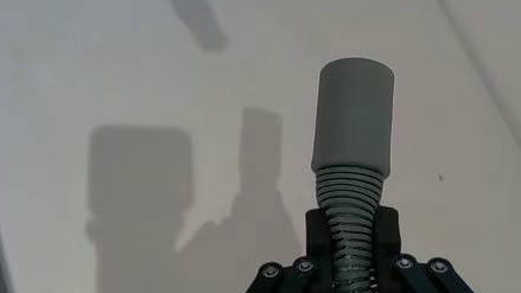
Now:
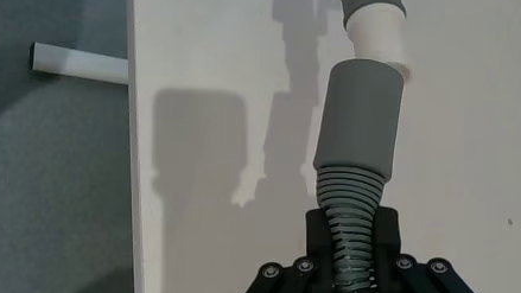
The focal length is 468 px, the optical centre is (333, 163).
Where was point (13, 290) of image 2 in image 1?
out of view
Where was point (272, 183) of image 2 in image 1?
[163, 198]
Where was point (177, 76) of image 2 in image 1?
[23, 104]
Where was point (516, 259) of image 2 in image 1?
[447, 213]
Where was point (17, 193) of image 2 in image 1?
out of view
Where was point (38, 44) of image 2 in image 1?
out of view
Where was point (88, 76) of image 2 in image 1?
out of view
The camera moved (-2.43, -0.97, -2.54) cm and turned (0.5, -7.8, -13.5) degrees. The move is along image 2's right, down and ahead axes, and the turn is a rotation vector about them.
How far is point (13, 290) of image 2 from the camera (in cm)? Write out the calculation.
Match in image 1: out of view, so can't triangulate
Estimated depth ~ 81.4 cm
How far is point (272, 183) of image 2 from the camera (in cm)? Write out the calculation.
Match in image 1: (163, 198)
Lens distortion: small
Without the rotation = (163, 198) rotated by (-0.5, 7.8, 13.5) degrees = (228, 169)
Parallax in x = 228 - 272 = -44 px
Pixels from centre = 228 - 333 = -105 px
Depth = (focal length * move right - pixels from centre * move ahead) / parallax = (468 * (-2.43) - (-105) * (-2.54)) / (-44) = (-1137.24 - 266.7) / (-44) = -1403.94 / (-44) = 31.9 cm
